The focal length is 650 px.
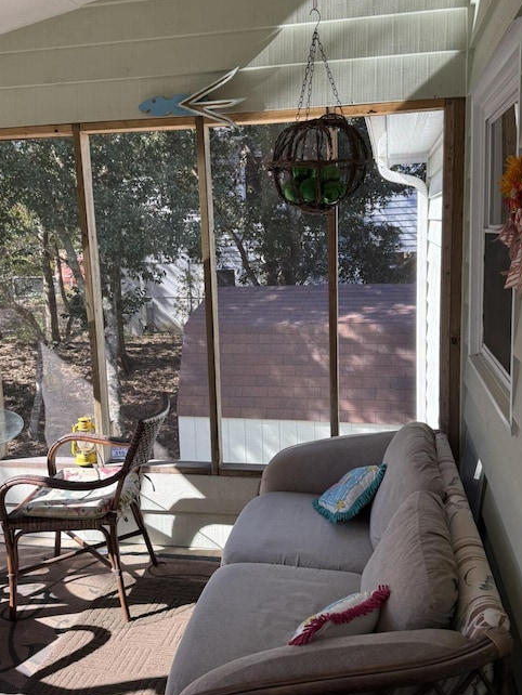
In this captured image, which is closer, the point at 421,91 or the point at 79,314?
the point at 421,91

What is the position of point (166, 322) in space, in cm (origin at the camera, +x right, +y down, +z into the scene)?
(-53, -14, 364)

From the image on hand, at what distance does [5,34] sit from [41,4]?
0.35m

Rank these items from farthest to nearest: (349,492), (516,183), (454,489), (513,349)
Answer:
(349,492) → (454,489) → (513,349) → (516,183)

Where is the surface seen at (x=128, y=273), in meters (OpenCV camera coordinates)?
(-0.74, -0.42, 3.64)

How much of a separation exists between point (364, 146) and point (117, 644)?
234 cm

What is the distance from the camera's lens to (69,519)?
3059 mm

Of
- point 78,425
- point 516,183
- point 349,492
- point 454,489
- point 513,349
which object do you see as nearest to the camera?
point 516,183

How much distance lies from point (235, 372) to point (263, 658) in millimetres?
2050

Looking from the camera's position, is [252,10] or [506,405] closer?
[506,405]

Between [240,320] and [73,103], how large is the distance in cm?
147

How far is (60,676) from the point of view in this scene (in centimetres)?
263

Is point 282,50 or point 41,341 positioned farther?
point 41,341

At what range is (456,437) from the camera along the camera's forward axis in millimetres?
3320

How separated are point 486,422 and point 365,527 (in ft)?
2.39

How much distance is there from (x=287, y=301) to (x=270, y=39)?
132 centimetres

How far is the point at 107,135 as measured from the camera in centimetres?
352

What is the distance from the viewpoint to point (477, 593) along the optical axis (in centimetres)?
166

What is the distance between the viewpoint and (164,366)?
368cm

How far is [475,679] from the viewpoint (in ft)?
5.07

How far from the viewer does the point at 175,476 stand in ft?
12.1

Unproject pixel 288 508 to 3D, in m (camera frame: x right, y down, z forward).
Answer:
(0.12, 0.71, 2.88)

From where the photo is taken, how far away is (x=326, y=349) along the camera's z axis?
11.4 feet
